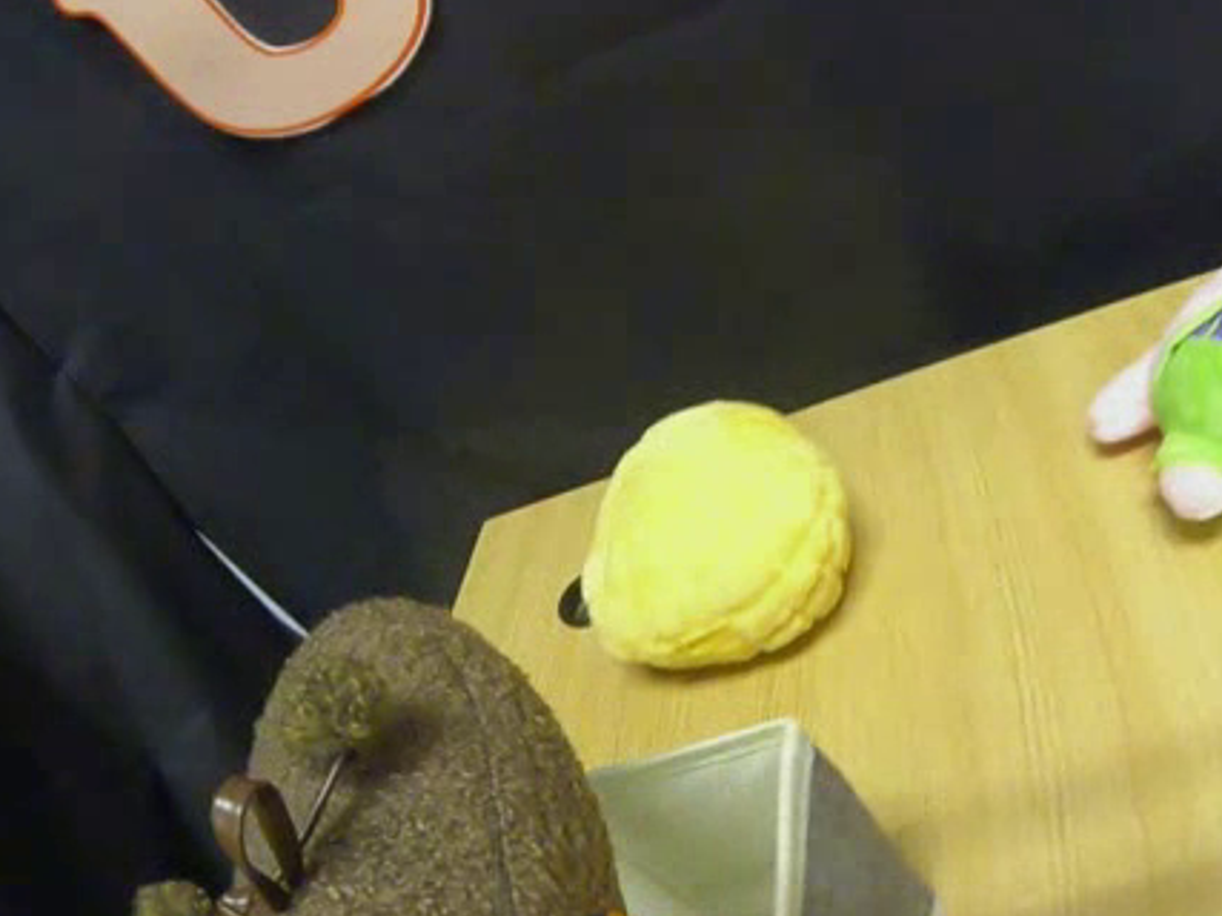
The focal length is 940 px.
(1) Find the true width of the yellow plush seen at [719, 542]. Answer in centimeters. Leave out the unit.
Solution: 13.7
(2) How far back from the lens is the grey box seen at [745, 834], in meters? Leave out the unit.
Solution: 0.286
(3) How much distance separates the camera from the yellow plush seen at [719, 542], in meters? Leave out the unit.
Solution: 0.475
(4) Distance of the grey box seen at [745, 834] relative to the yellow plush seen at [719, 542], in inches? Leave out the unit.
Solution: 8.6
